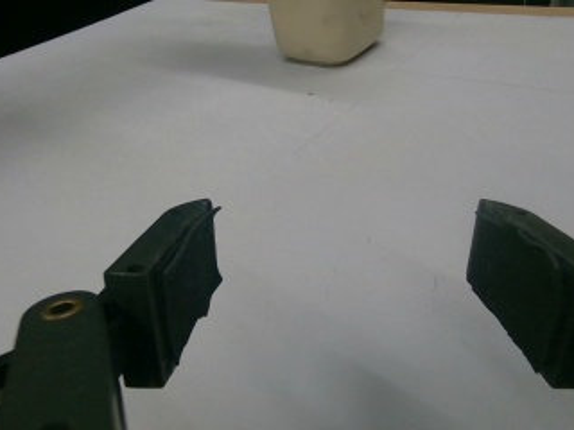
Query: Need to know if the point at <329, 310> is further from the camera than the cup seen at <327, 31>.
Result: no
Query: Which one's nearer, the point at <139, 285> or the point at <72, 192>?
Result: Looks like the point at <139, 285>.
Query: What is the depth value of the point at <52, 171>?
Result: It's roughly 27.6cm from the lens.
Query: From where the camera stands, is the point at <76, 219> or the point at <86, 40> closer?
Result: The point at <76, 219>, it seems.
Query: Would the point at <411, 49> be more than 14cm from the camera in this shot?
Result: yes
